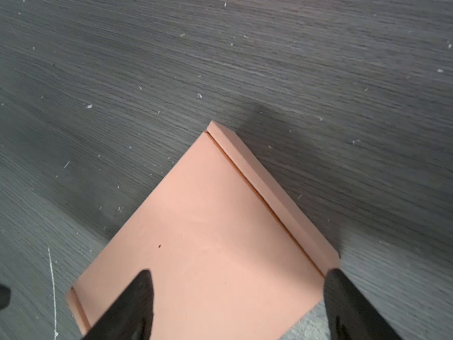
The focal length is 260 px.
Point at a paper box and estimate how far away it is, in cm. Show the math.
Location: (235, 254)
Edge pixels: (134, 212), (279, 337)
Size in the image = √((279 − 134)² + (337 − 212)²) = 191 px
True size ≈ 10.5 cm
Depth = focal length × true size ÷ size in the image = 260 × 10.5 ÷ 191 = 14.3 cm
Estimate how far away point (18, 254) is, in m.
0.265
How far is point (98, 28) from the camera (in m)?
0.258
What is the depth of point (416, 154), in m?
0.151
